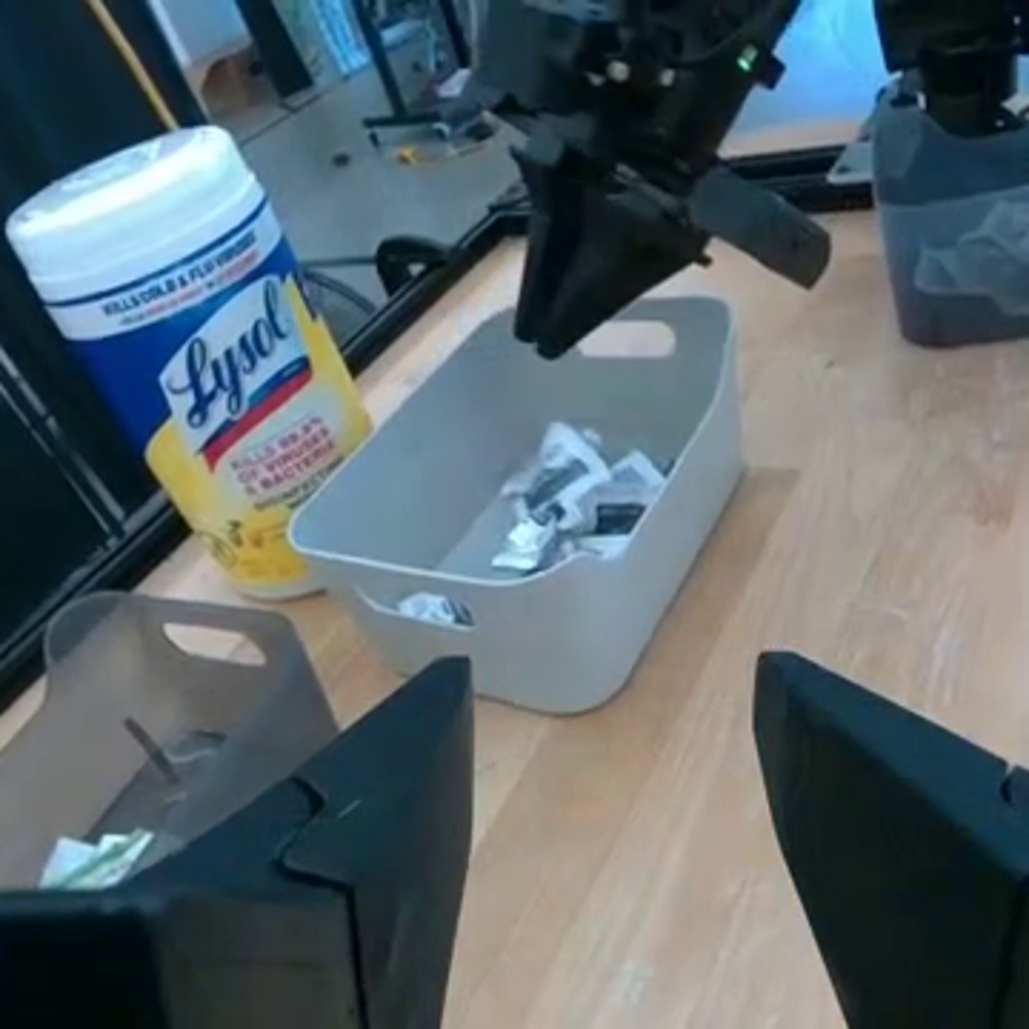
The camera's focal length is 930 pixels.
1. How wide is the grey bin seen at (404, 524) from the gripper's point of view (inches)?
8.5 in
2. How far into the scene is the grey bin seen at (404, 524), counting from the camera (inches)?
17.3 in
